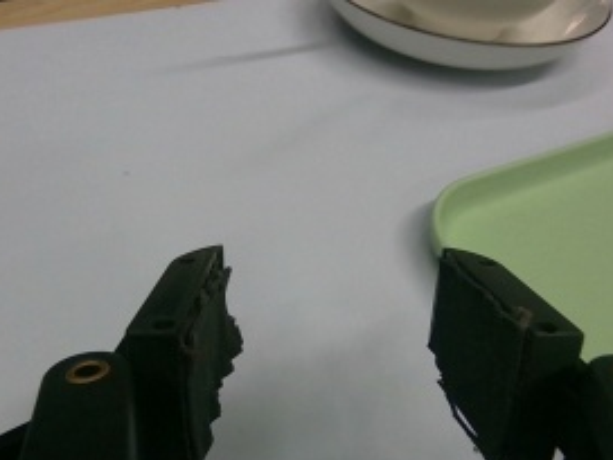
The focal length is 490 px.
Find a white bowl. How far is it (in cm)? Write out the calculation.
Location: (539, 30)
Opposite edges: (363, 34), (591, 34)
Size in pixels = 591 − 363 = 228 px
True size ≈ 12.8 cm
Distance from the camera = focal length × true size / size in pixels = 490 × 12.8 / 228 = 27.5 cm
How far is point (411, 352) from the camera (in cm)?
16.8
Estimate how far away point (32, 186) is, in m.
0.211
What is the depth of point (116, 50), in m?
0.288
